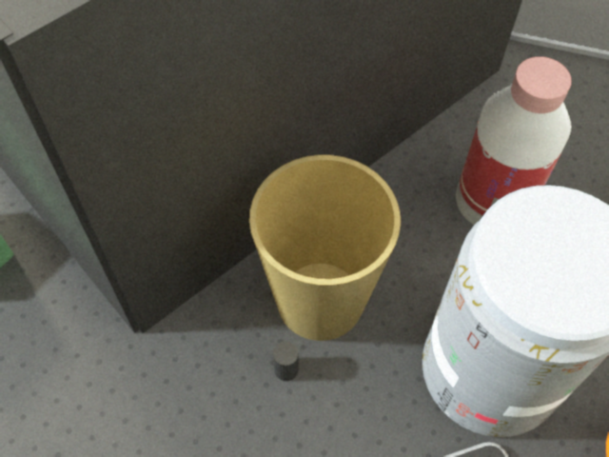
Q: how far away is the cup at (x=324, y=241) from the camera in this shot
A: 48.6 centimeters.
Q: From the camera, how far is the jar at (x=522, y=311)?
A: 33.1 centimeters or so.
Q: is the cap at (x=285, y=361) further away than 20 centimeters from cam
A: Yes.
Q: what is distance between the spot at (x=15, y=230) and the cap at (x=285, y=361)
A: 21.3 centimeters or so.
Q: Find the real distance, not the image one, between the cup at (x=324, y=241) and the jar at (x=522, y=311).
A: It's about 17.7 centimeters.
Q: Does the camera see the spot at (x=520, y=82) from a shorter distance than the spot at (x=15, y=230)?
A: Yes.
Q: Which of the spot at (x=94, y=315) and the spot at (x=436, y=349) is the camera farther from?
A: Looks like the spot at (x=94, y=315).
